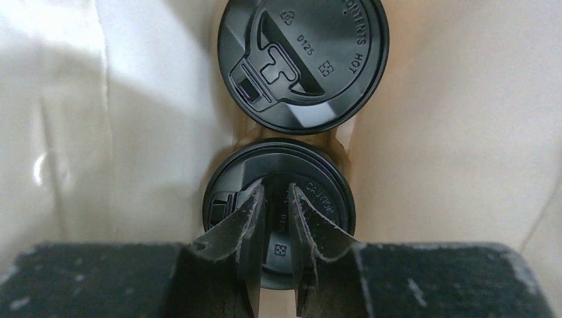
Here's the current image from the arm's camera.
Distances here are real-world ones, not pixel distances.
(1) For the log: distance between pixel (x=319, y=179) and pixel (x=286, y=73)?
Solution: Around 5.7cm, point to point.
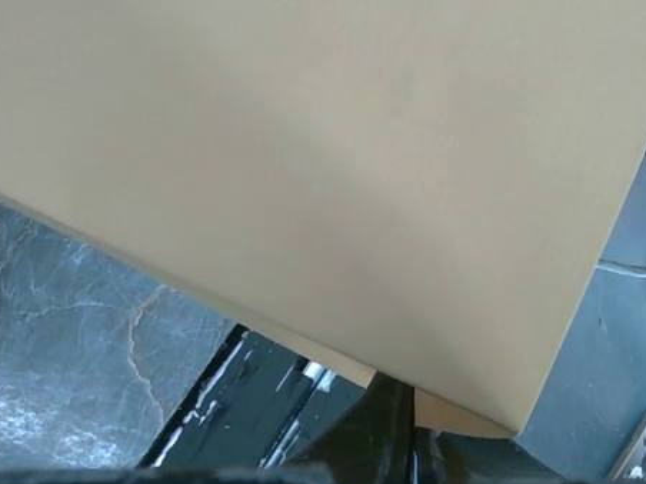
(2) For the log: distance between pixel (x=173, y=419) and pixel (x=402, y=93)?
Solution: Around 28.4cm, point to point.
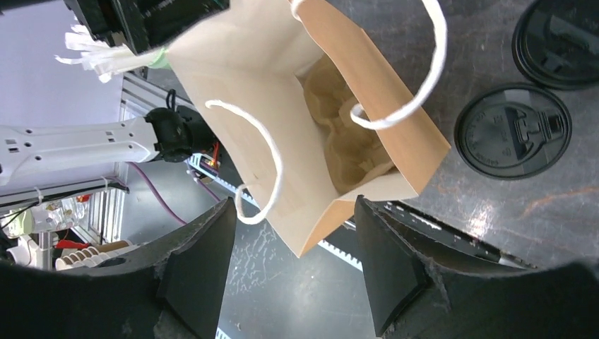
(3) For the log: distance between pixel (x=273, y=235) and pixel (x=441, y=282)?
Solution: Around 53.5cm, point to point.
